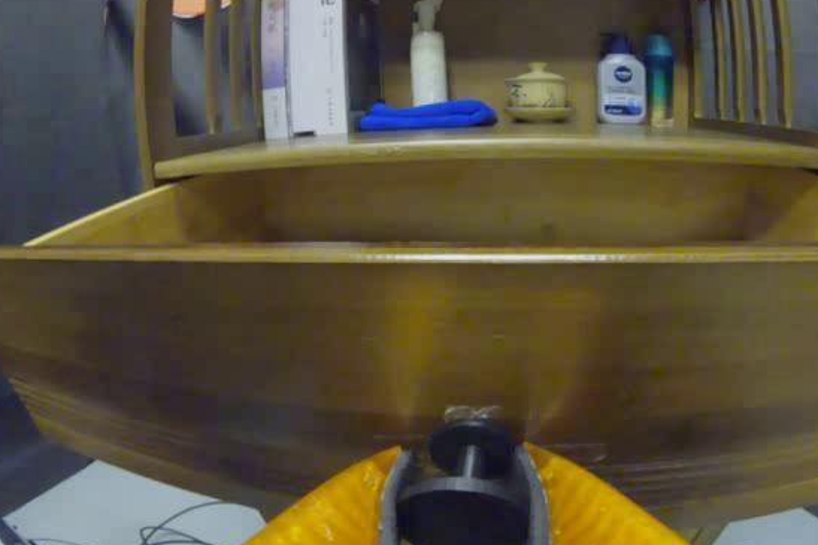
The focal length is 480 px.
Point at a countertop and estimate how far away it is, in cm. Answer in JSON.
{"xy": [500, 150], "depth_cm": 29.8}
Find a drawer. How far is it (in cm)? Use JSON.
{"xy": [500, 342], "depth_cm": 14.0}
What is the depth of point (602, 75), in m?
0.562
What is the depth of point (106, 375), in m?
0.148
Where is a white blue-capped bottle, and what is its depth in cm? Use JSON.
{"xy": [621, 79], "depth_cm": 55.4}
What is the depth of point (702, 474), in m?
0.155
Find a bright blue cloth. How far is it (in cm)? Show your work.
Pixel: (427, 115)
Opposite edges: (361, 117), (496, 114)
Apparent size = √((496 - 361)² + (117 - 114)²) = 135 px
Physical size ≈ 14.4 cm
Depth = focal length × physical size / apparent size = 480 × 14.4 / 135 = 51.2 cm
